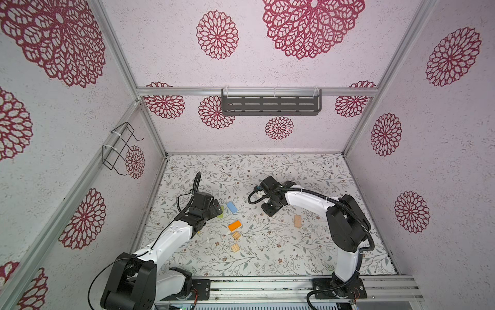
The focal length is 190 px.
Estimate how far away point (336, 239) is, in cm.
53.5
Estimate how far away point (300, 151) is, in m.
1.27
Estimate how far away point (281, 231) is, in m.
0.91
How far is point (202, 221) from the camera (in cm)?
66.7
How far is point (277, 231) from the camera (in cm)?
90.9
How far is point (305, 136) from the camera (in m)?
1.20
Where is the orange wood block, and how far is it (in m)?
(232, 226), 0.926 m
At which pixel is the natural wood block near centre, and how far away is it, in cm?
(236, 235), 88.4 cm
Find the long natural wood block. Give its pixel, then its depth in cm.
(297, 218), 94.8 cm
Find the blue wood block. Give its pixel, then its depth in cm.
(232, 208), 98.3 cm
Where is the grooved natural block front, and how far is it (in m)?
(235, 247), 0.851 m
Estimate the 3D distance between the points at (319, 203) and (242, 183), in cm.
59.1
